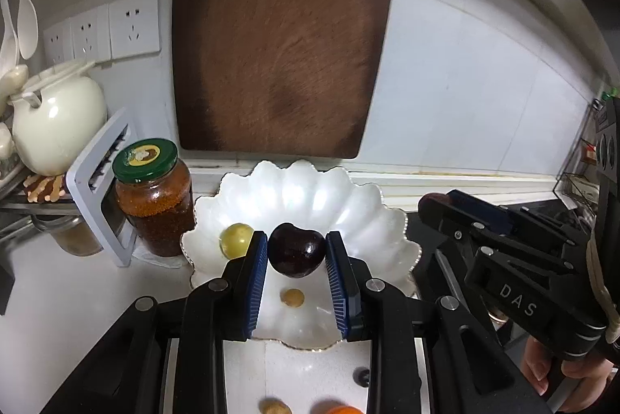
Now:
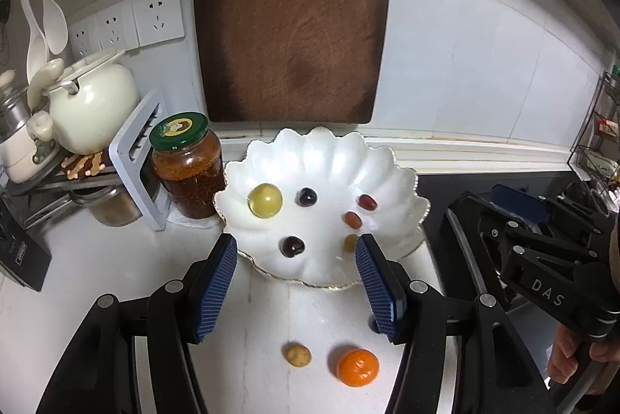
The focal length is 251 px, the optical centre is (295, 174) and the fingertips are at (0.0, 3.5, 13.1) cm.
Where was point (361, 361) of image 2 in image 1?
out of view
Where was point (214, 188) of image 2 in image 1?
[182, 226]
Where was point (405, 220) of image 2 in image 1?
[393, 266]
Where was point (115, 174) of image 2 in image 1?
[74, 204]
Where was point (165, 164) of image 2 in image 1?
[128, 197]
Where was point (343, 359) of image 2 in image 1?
out of view
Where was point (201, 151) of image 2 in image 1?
[168, 185]
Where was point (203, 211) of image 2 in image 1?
[170, 249]
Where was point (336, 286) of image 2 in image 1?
[320, 348]
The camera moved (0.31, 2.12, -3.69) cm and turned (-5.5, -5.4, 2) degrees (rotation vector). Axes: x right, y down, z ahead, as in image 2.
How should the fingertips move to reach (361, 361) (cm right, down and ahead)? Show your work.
Match in image 1: out of view, so can't triangulate
Depth ≈ 19.2 cm
Right of the camera ≈ 6.6 cm
Down from the camera ≈ 18.8 cm
Offset = (right, down, depth) - fingertips = (6.6, 18.8, 19.2) - (0.0, 3.5, 13.1) = (6.6, 15.3, 6.1) cm
Would closing now pinch that exact spot? no
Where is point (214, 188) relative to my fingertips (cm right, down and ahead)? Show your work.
Match in image 1: (182, 226)
Lens distortion: too large to triangulate
Depth ≈ 34.1 cm
Right of the camera ≈ -11.6 cm
Down from the camera ≈ 2.1 cm
Offset = (right, down, depth) - fingertips = (-11.6, 2.1, 34.1) - (0.0, 3.5, 13.1) = (-11.6, -1.4, 21.0) cm
Would closing now pinch that exact spot? no
